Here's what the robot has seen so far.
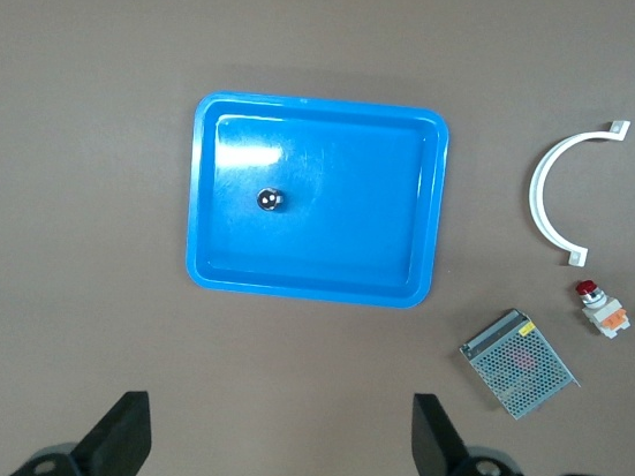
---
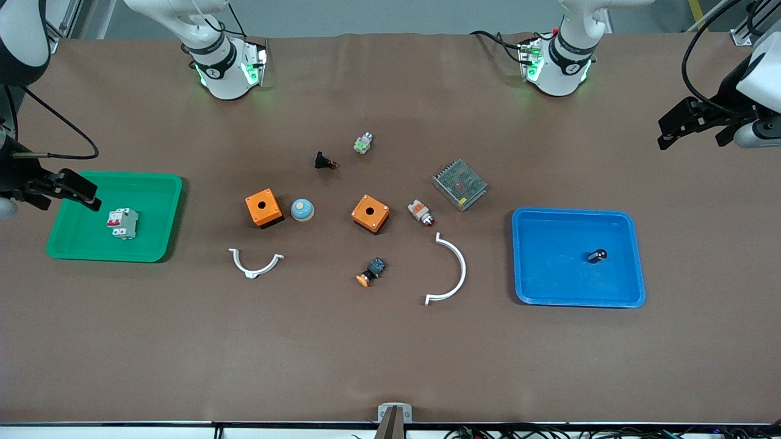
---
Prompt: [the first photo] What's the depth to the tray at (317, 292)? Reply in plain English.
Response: The tray at (317, 292) sits about 61.1 cm away.

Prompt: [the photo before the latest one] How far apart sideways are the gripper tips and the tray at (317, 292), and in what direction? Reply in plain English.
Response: About 2.1 cm to the right, I think.

